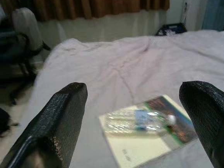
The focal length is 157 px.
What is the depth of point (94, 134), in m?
0.470
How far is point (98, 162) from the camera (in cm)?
39.8
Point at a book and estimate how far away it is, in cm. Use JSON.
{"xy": [149, 137], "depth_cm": 45.6}
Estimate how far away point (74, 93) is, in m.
0.079
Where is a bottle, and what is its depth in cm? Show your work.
Pixel: (135, 120)
Opposite edges: (105, 122), (175, 120)
Size in the image = sqrt((175 - 105)^2 + (122 - 120)^2) = 70 px
Actual size ≈ 21.8 cm
Distance from the camera = focal length * actual size / size in the image = 157 * 21.8 / 70 = 48.9 cm
